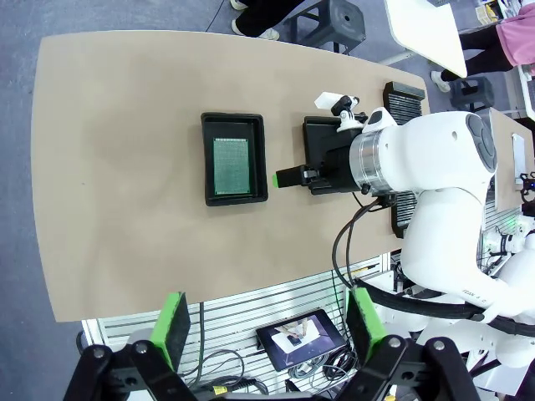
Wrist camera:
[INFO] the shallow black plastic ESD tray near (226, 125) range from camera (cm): 63.1
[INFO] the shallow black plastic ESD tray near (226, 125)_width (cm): 12.8
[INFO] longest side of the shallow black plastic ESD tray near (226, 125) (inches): 7.5
